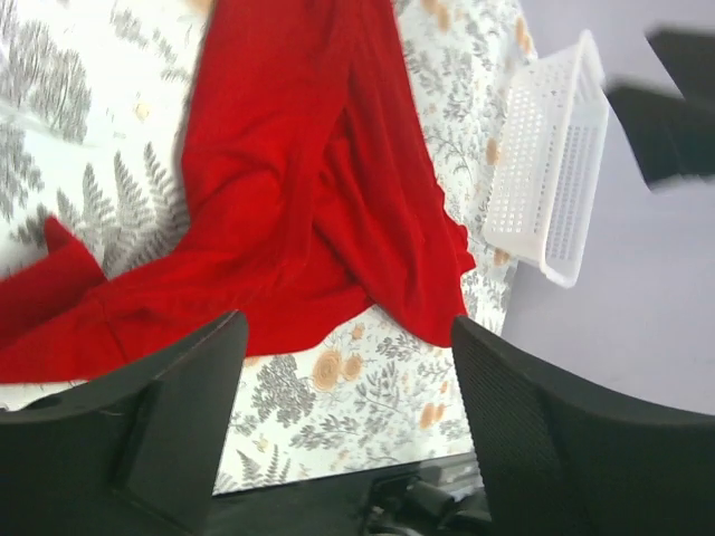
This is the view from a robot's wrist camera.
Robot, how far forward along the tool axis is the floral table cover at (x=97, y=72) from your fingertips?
about 14.9 cm
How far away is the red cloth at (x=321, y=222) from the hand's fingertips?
about 23.1 cm
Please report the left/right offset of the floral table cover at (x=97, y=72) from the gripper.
left 13.5 cm
